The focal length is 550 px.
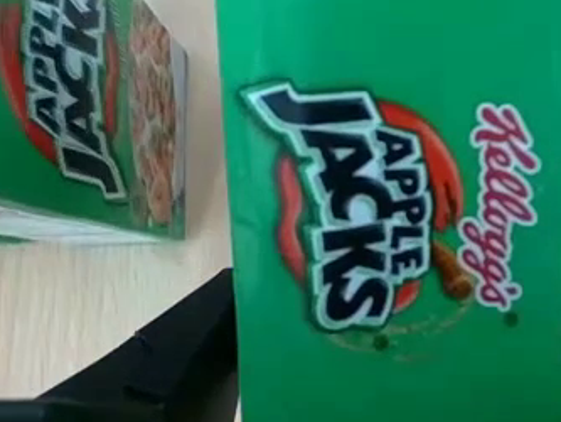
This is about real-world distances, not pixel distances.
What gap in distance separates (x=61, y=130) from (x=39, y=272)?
9.4 cm

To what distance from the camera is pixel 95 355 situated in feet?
0.635

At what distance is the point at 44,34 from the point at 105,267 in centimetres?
9.7

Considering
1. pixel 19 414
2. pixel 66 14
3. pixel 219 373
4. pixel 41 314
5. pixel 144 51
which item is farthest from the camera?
pixel 41 314

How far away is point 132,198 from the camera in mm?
162

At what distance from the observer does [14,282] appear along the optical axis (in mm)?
204

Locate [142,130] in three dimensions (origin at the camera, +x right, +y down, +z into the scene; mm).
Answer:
(-43, -25, 169)

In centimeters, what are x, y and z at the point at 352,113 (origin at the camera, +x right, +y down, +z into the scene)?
(0.6, -0.9, 4.8)

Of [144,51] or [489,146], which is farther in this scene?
[144,51]

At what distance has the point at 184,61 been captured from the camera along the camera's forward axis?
206mm

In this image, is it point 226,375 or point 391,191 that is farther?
point 226,375

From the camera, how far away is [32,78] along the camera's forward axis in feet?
0.387

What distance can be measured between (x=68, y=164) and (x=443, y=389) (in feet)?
0.350

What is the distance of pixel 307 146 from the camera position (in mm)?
49

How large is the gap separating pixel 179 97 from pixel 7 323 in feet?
0.344

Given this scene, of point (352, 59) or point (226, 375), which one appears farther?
point (226, 375)

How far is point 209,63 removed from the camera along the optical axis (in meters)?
0.205

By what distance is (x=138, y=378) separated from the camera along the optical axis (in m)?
0.064

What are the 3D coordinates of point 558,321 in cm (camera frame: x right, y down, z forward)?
(2.6, 1.0, 5.1)

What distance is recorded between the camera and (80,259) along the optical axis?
201 millimetres

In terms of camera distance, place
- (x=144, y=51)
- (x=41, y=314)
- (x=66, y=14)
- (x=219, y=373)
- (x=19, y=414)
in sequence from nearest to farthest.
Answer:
1. (x=19, y=414)
2. (x=219, y=373)
3. (x=66, y=14)
4. (x=144, y=51)
5. (x=41, y=314)

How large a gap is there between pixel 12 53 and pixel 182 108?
92 millimetres

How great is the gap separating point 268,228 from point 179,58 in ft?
0.544
